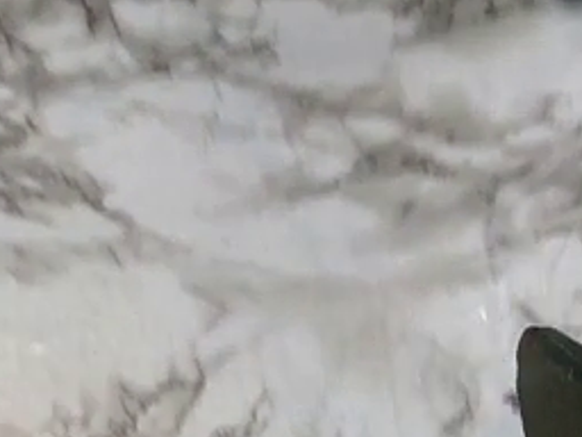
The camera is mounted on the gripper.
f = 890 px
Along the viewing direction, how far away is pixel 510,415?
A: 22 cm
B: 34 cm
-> B: 34 cm
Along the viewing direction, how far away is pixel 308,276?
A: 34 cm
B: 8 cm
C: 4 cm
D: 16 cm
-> A: 34 cm
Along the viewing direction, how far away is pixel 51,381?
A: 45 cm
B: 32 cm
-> B: 32 cm
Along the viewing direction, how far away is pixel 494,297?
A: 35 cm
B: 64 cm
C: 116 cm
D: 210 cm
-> A: 35 cm
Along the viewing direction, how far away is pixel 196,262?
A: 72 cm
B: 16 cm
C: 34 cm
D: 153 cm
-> C: 34 cm
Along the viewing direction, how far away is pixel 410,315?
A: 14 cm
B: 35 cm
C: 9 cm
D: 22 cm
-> B: 35 cm
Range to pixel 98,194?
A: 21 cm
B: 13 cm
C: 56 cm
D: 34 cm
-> D: 34 cm
